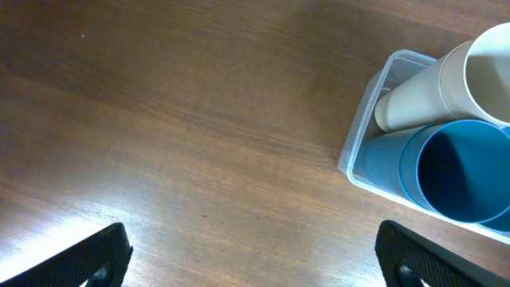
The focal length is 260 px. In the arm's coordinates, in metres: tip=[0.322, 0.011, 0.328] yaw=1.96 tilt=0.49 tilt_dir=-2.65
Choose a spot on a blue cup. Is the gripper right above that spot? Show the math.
Blue cup: at (454, 164)
Spot straight below the gripper: (266, 170)
Offset right in the picture ≈ 0.213 m
Offset up in the picture ≈ 0.019 m
Picture right, in the arm's axes = (cos(yaw), sin(yaw)) = (cos(1.96), sin(1.96)) = (-0.379, 0.925)
Picture up, in the arm's axes = (-sin(yaw), cos(yaw)) = (-0.925, -0.379)
Move = offset right · picture right + offset up · picture up = 0.213 · (-0.379, 0.925) + 0.019 · (-0.925, -0.379) = (-0.098, 0.190) m
Goal = tip + move = (0.322, 0.011) + (-0.098, 0.190) = (0.224, 0.201) m
Length of the move = √((-0.098)² + 0.190²) = 0.214 m
Lined up (within 0.02 m)? 0.214 ≥ 0.02, so no
